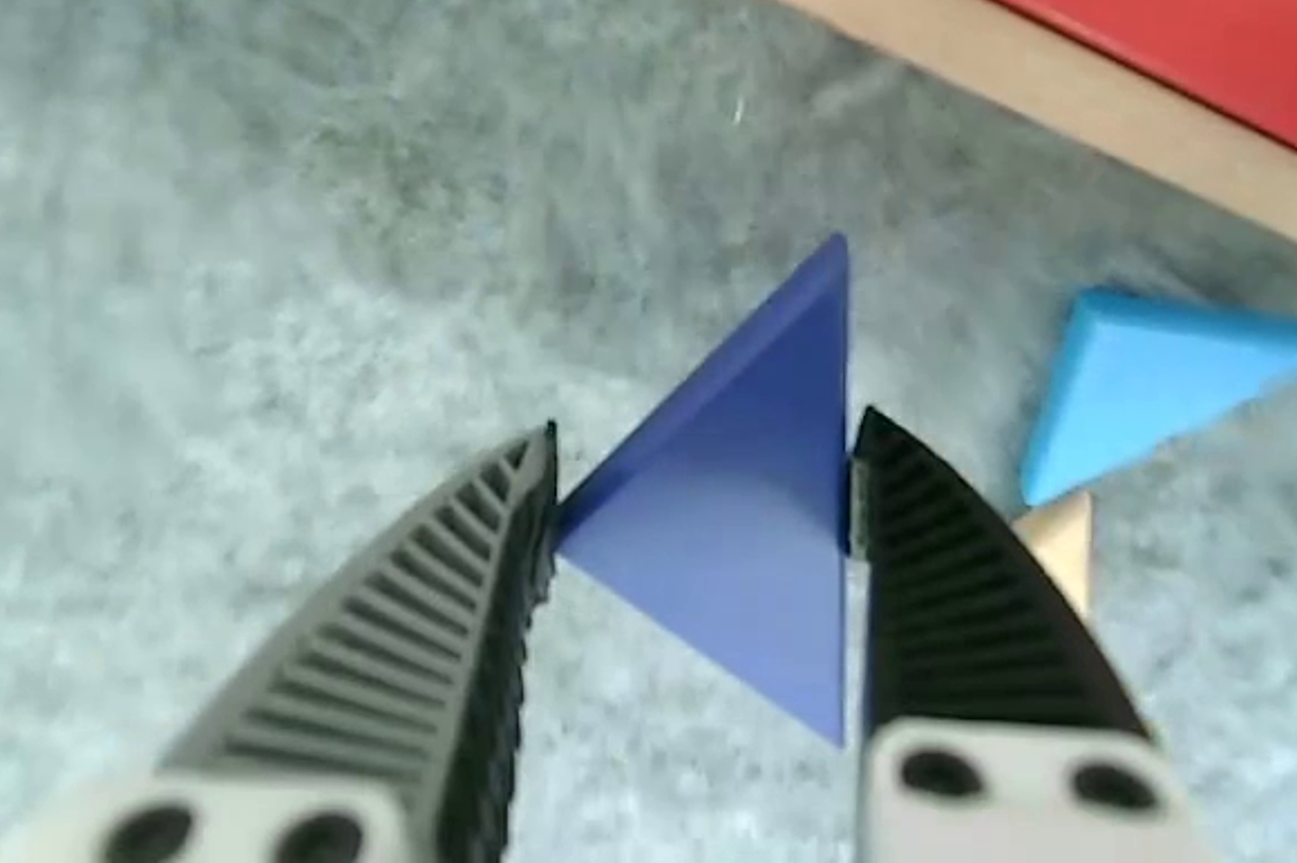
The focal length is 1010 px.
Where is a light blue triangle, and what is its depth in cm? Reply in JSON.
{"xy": [1155, 383], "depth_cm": 14.3}
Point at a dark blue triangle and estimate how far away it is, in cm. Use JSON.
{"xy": [732, 504], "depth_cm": 11.8}
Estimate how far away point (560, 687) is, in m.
0.178
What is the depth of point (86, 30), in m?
0.126
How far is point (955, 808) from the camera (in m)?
0.070
